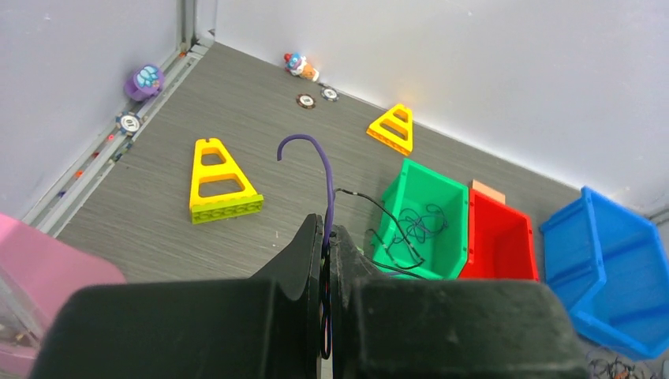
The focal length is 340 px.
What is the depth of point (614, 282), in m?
0.623
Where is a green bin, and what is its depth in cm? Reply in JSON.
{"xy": [426, 199], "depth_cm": 58.8}
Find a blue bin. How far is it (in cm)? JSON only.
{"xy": [591, 284], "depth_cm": 49.8}
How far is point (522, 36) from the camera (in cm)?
59.5
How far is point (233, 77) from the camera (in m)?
0.641
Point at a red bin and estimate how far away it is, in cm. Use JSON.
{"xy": [500, 254], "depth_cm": 58.1}
